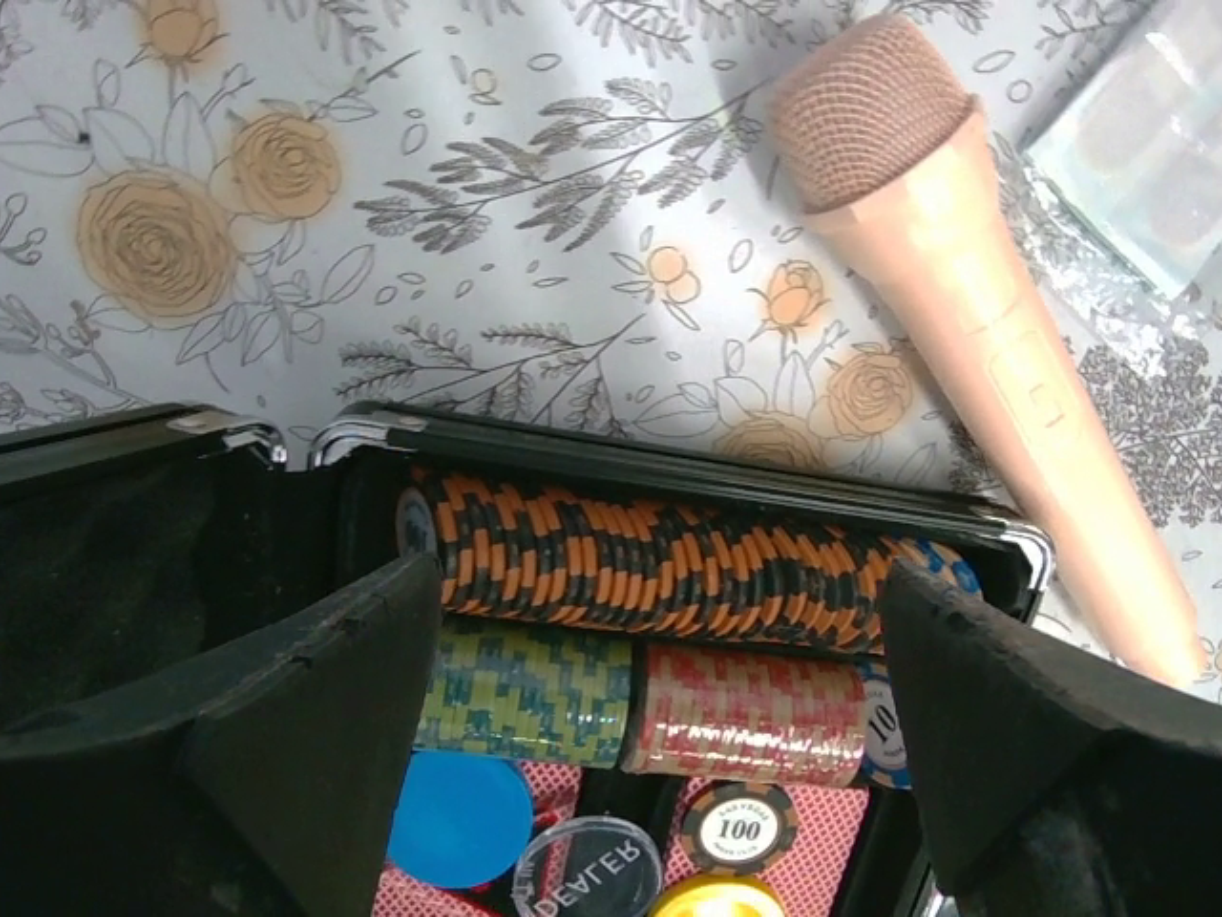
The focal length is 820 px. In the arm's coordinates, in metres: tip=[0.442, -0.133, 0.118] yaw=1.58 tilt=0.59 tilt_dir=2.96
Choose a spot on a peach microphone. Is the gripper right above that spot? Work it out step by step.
Peach microphone: at (879, 119)
Going straight down, the gripper lands at: (624, 460)
Error right in the image ~ 0.057 m
Error up in the image ~ 0.082 m
Image right, in the arm's axes = (cos(yaw), sin(yaw)) = (cos(1.58), sin(1.58)) = (-0.009, 1.000)
Image up, in the arm's axes = (-sin(yaw), cos(yaw)) = (-1.000, -0.009)
Move = error right * image right + error up * image up = 0.057 * (-0.009, 1.000) + 0.082 * (-1.000, -0.009) = (-0.083, 0.056) m
Goal = tip + move = (0.442, -0.133) + (-0.083, 0.056) = (0.359, -0.077) m
Length of the move = sqrt((-0.083)**2 + 0.056**2) = 0.100 m
Lined up (within 0.02 m)? 0.100 >= 0.02, so no
